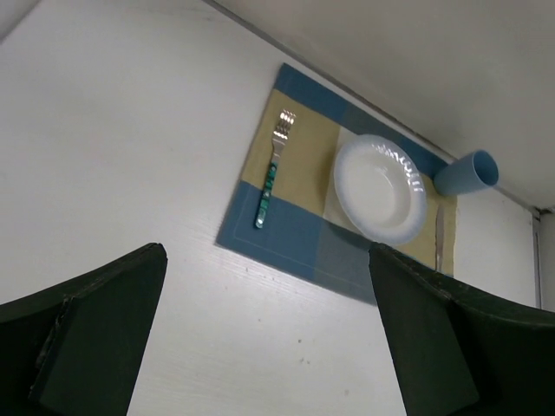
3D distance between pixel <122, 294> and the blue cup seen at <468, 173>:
67.7cm
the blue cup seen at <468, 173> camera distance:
64.0cm
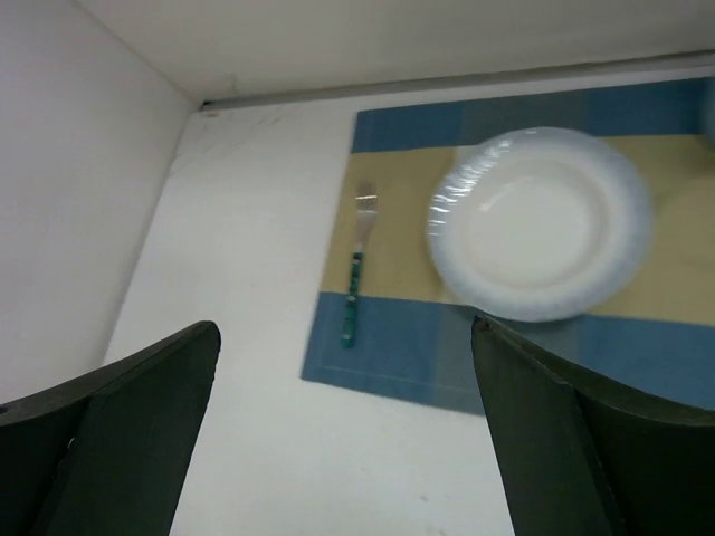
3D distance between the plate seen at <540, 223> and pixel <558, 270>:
5.4cm
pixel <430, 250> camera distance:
46.9cm
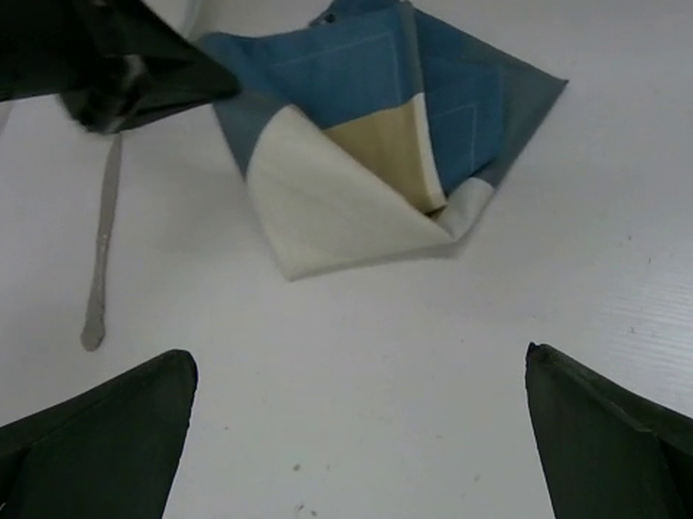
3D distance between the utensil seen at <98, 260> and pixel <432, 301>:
34.3cm
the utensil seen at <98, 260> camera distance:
56.6cm
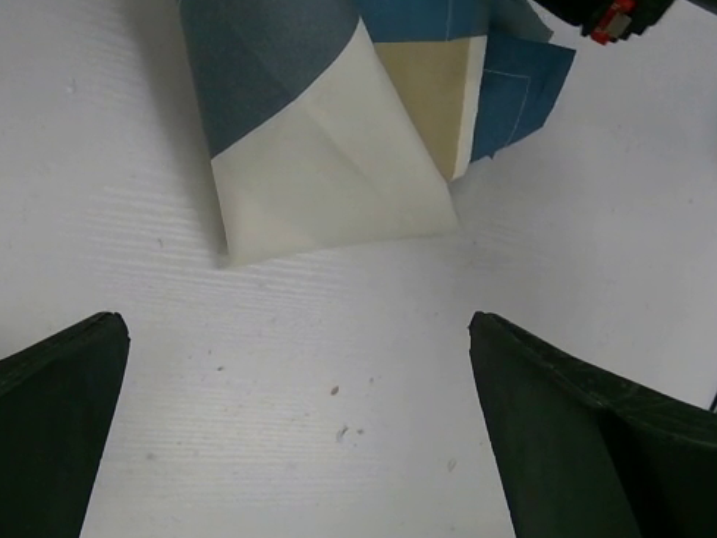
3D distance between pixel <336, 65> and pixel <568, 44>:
21.3cm
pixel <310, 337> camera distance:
31.9cm
